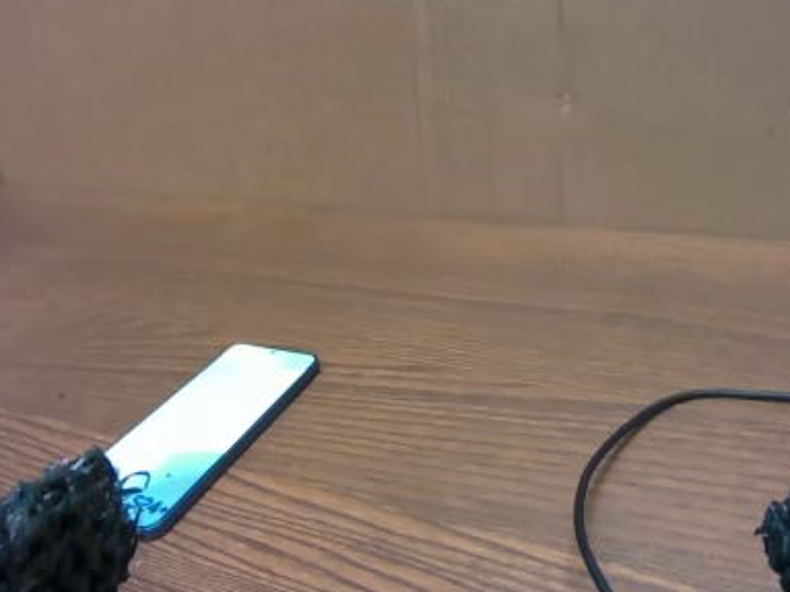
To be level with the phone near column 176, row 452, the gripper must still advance 22.4 centimeters.
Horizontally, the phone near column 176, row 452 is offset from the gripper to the left.
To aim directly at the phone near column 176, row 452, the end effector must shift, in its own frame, down.
